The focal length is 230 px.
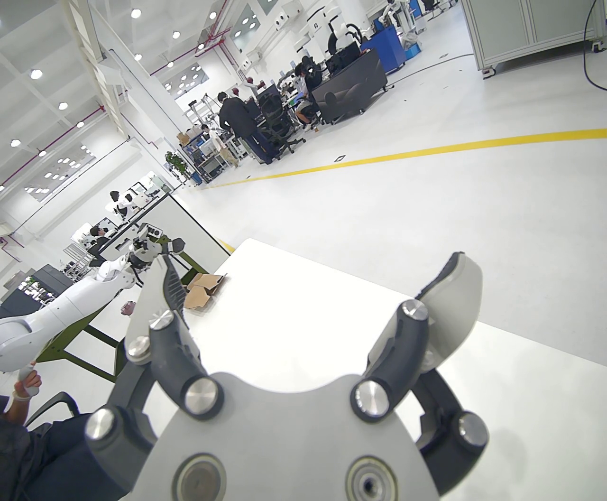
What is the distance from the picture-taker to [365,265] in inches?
51.37

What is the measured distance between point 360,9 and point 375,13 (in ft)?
1.086

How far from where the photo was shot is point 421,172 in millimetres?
1636

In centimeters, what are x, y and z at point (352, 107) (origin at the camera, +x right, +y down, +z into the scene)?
(76.5, -190.0, 322.5)

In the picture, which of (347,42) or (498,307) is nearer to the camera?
(498,307)

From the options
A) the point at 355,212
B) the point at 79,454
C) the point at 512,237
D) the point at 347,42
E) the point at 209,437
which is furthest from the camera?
the point at 347,42

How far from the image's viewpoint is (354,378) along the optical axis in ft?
0.196

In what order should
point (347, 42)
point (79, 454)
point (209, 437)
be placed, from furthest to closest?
point (347, 42)
point (79, 454)
point (209, 437)

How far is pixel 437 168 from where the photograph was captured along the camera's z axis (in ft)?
5.147

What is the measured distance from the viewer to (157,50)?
17.079 feet

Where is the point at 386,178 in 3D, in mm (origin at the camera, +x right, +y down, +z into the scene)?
(714, -496, 1842)

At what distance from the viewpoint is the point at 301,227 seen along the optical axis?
6.617 feet

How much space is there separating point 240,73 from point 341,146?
516.5 centimetres

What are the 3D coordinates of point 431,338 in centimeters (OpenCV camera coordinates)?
(4.4, 3.4, 7.3)

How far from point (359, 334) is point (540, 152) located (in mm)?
1602

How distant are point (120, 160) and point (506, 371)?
25.439 ft

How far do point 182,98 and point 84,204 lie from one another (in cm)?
366.9

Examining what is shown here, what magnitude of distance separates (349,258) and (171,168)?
6.058 meters

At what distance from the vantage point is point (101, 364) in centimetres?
220.4

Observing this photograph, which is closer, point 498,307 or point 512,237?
point 498,307

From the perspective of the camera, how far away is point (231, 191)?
415.6 cm

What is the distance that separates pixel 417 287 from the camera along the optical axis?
1.029m

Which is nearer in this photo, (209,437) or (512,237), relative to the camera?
(209,437)
